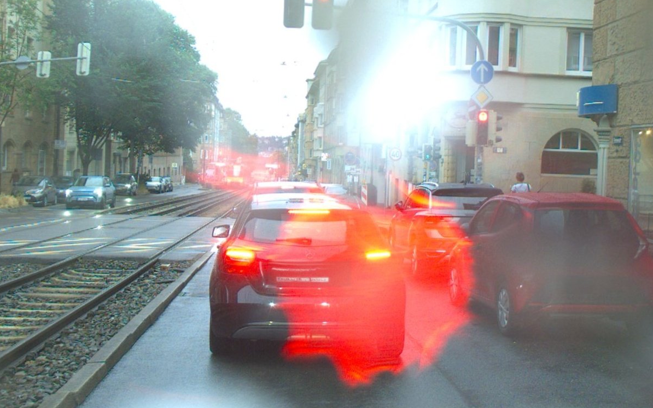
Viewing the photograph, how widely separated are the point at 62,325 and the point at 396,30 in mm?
42178

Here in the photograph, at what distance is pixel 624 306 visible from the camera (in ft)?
29.8

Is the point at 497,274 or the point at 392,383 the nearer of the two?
the point at 392,383

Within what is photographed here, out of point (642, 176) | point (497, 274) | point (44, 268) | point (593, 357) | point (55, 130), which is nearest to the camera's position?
point (593, 357)

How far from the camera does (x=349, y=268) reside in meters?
7.60

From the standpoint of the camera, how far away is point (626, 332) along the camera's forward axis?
941 centimetres

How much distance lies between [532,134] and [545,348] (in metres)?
26.7

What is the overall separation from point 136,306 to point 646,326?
579 centimetres

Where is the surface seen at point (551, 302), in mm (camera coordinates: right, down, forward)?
(2241, 932, 8886)

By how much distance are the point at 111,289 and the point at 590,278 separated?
735 cm

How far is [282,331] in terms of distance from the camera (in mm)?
7487

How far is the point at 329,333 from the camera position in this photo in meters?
7.50

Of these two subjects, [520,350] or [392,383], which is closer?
[392,383]

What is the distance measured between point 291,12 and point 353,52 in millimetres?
51653

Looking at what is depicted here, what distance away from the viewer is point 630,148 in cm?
1760

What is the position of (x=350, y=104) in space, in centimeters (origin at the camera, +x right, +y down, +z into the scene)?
(197, -789, 7304)

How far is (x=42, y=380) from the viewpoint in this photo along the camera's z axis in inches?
270

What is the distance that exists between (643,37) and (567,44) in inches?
725

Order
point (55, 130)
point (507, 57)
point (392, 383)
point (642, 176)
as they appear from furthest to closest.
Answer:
point (55, 130) > point (507, 57) > point (642, 176) > point (392, 383)

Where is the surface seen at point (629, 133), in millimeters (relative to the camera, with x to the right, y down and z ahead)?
(6007, -1343, 17644)

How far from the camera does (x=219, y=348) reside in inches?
304

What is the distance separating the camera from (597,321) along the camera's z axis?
9.11 metres

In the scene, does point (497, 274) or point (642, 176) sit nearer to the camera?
point (497, 274)
